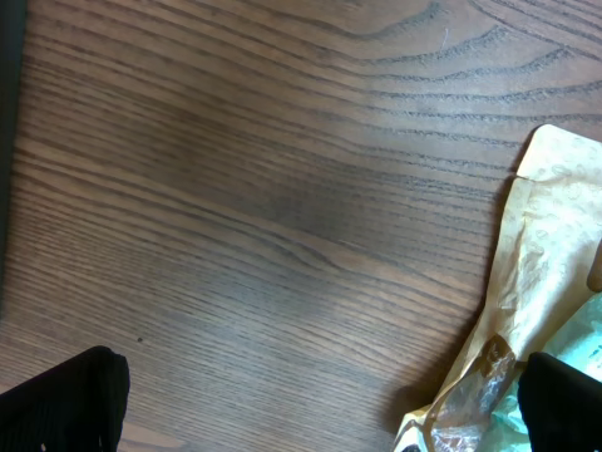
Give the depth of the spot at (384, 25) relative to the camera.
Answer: 18.2 cm.
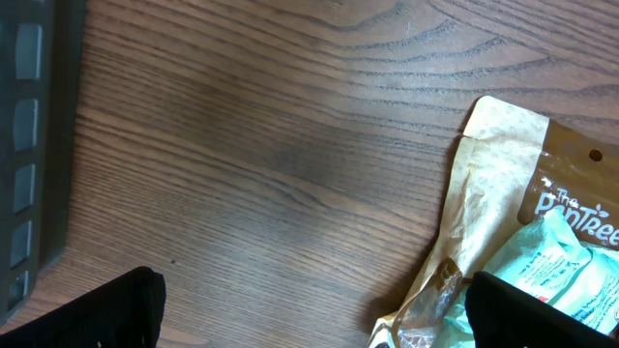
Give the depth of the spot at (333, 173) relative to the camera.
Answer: 21.3 cm.
